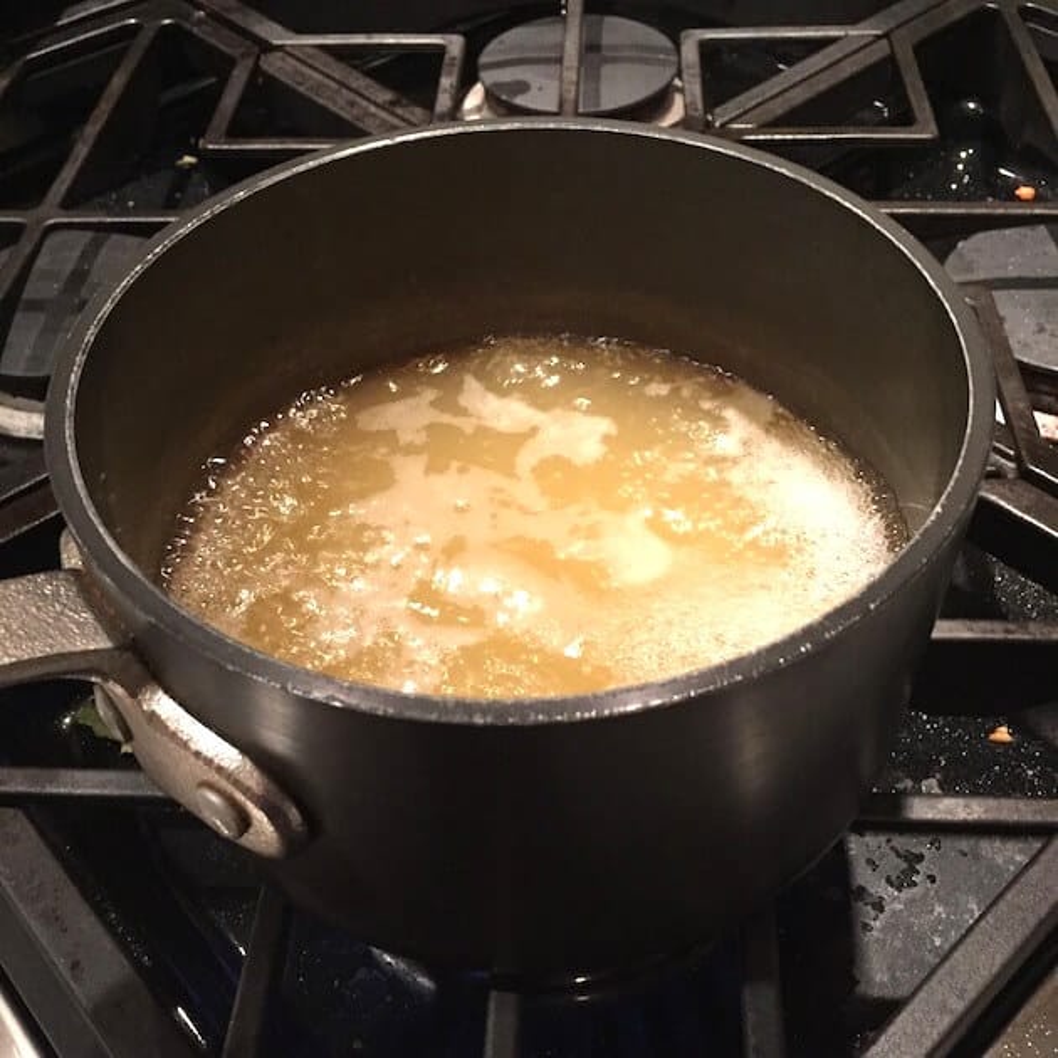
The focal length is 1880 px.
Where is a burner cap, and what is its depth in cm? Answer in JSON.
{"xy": [603, 66], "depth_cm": 70.1}
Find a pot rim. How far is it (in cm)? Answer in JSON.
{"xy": [509, 709], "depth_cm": 38.0}
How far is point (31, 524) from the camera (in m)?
0.545
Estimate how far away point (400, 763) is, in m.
0.389
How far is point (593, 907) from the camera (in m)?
0.424
